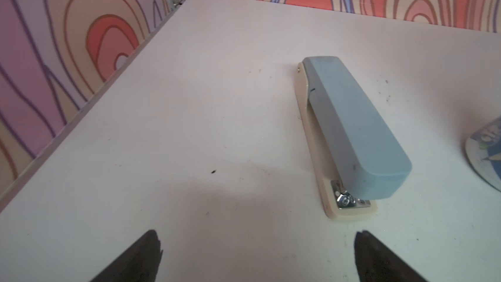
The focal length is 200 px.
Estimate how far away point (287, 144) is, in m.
0.20
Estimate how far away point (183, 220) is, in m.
0.16
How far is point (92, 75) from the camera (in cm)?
28.5
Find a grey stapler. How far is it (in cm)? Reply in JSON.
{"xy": [358, 156], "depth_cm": 12.5}
